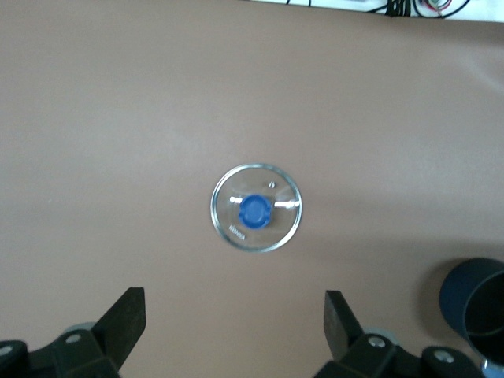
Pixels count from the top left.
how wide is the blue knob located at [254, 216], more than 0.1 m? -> No.
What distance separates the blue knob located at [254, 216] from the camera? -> The z-distance from the camera to the blue knob located at [254, 216] is 53.2 cm.
